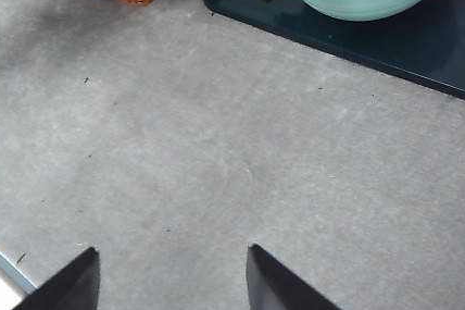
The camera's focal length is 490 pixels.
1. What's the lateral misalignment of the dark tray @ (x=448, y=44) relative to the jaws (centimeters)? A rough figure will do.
right 18 cm
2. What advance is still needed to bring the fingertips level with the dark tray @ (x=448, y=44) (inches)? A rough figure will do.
approximately 8 in
